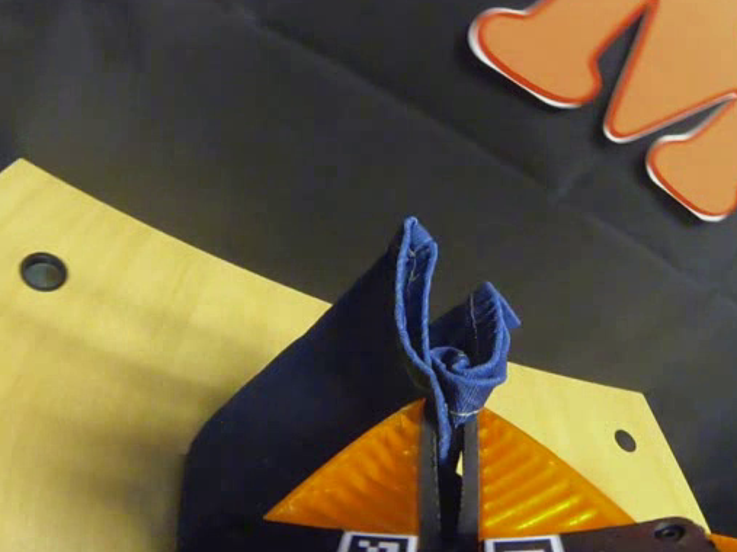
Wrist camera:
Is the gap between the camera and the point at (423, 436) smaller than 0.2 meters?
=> Yes
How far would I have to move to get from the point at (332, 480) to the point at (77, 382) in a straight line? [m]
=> 0.488
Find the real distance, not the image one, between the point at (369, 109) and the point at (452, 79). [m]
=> 0.074
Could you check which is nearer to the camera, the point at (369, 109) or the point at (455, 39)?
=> point at (455, 39)
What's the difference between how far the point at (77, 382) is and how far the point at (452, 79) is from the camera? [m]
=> 0.119
